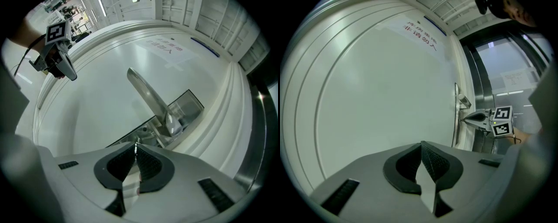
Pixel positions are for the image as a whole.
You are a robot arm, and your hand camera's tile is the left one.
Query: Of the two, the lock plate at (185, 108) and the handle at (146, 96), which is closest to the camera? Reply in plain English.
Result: From the camera's viewpoint, the closer of the lock plate at (185, 108) and the handle at (146, 96) is the handle.
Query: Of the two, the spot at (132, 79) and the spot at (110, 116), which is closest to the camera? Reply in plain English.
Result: From the camera's viewpoint, the closer of the spot at (132, 79) and the spot at (110, 116) is the spot at (132, 79).
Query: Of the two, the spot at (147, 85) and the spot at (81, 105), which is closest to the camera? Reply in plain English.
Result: From the camera's viewpoint, the closer of the spot at (147, 85) and the spot at (81, 105) is the spot at (147, 85).
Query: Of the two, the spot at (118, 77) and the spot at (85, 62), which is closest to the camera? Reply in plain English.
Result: From the camera's viewpoint, the closer of the spot at (118, 77) and the spot at (85, 62) is the spot at (118, 77).
